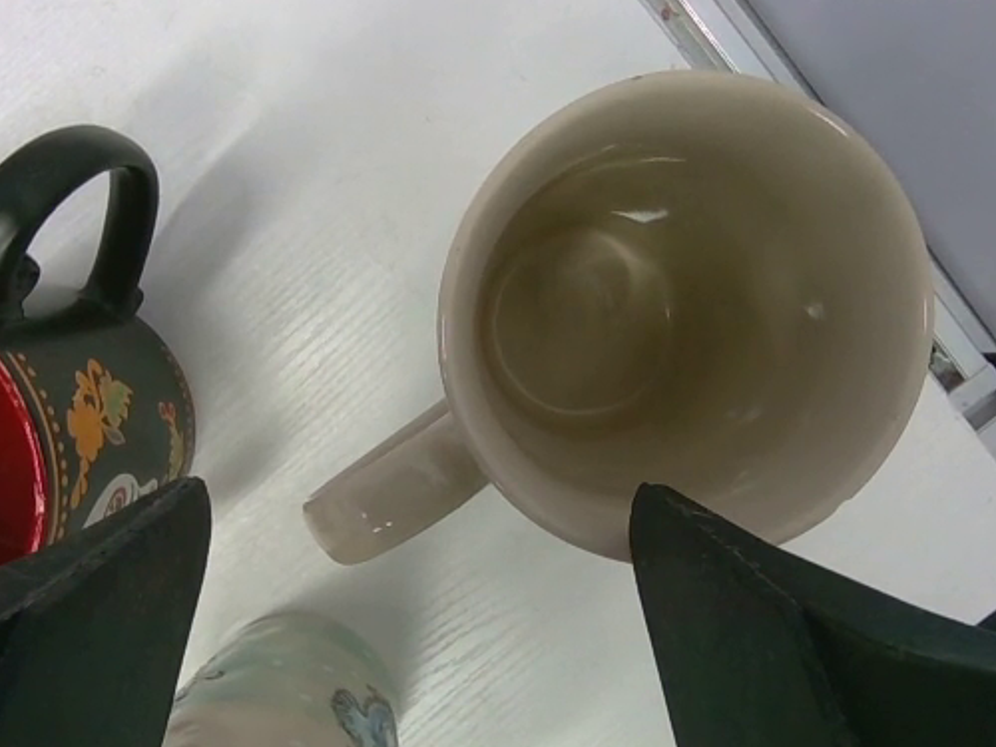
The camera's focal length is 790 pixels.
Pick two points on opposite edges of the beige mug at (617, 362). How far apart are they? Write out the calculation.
True span ≈ 9.0 cm
Endpoints: (616, 85), (619, 561)
Span in the image = √((619 - 616)² + (561 - 85)²) = 476 px
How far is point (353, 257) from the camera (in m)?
0.282
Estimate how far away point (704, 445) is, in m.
0.210
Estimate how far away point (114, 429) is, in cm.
21.7
